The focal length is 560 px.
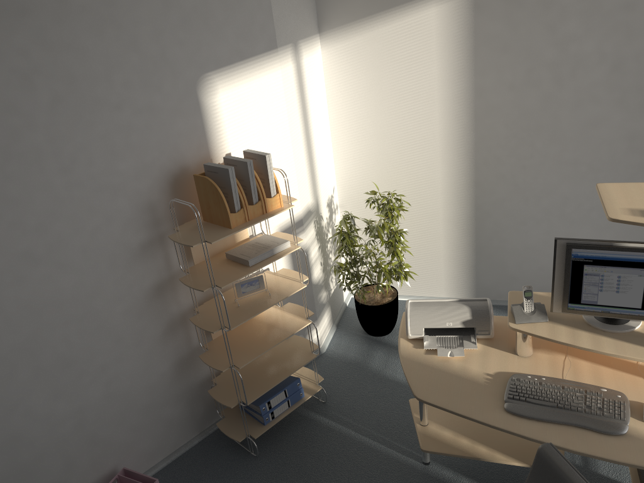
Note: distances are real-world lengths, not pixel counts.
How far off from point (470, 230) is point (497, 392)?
197 centimetres

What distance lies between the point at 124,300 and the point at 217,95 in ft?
3.92

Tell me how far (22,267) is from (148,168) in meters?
0.75

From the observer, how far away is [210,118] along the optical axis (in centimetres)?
303

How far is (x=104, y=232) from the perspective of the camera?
2.73 metres

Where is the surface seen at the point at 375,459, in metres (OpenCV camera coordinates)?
(0.30, 1.22, 3.13)

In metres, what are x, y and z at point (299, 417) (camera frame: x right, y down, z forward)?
(-0.14, 1.11, 3.51)

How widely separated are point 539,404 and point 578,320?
1.64 feet

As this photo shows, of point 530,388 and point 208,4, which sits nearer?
point 530,388

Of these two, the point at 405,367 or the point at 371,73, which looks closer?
the point at 405,367

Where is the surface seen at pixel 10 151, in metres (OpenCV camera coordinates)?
(-1.32, -0.38, 2.36)

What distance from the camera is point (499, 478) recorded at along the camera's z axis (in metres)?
2.91

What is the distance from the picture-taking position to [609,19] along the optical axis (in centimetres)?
338

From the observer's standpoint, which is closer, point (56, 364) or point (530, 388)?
point (530, 388)

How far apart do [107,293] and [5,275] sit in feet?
1.61

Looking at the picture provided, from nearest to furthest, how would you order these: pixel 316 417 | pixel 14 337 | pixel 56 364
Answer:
pixel 14 337
pixel 56 364
pixel 316 417

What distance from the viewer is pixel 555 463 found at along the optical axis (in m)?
1.68

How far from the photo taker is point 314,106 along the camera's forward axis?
3878mm

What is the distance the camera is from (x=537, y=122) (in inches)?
148

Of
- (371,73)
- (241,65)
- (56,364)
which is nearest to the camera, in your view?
(56,364)

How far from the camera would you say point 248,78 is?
3146 mm

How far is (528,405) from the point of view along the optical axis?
91.5 inches

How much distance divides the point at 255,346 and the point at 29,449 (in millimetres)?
1210
